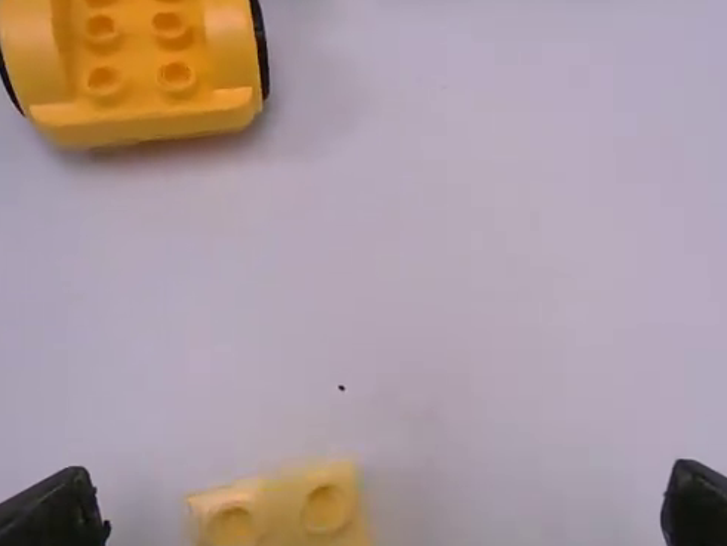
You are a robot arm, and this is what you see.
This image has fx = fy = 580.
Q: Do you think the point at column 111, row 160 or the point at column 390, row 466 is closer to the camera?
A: the point at column 390, row 466
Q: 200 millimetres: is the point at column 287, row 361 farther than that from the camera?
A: nope
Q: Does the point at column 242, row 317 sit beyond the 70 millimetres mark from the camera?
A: yep
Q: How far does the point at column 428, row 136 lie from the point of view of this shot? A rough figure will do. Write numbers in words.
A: one hundred seventy millimetres
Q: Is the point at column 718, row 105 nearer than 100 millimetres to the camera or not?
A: nope
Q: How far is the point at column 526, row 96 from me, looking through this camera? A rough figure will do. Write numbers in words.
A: one hundred eighty-one millimetres
